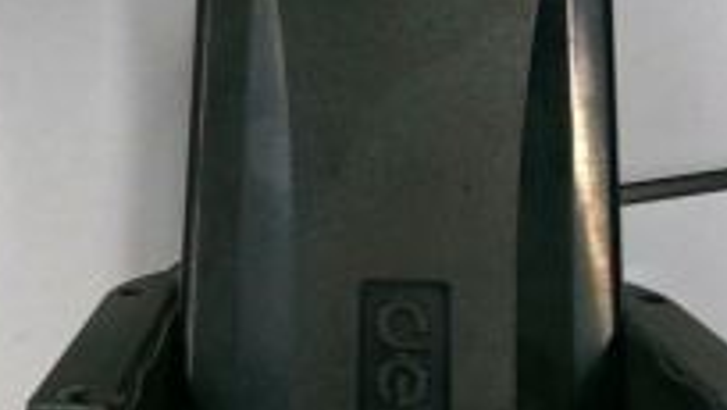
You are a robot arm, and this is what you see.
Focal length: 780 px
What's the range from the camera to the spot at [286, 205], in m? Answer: About 0.078m from the camera.
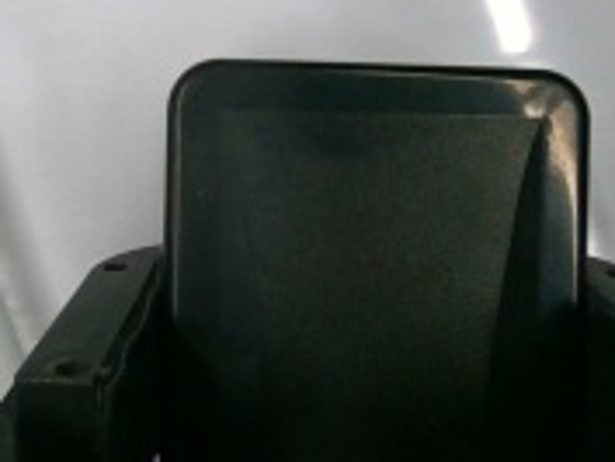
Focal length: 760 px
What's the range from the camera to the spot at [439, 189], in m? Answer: About 0.082m from the camera.
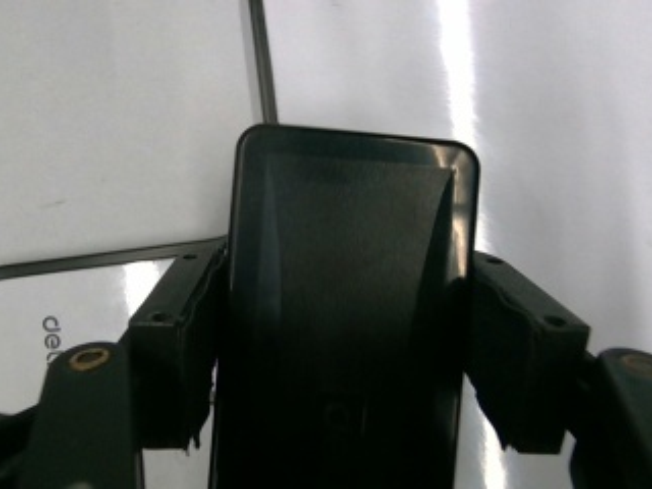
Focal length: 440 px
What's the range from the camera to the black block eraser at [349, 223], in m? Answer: About 0.081m from the camera.
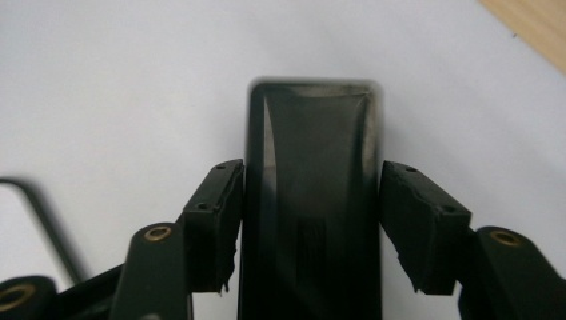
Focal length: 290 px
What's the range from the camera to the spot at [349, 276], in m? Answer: About 0.077m from the camera.
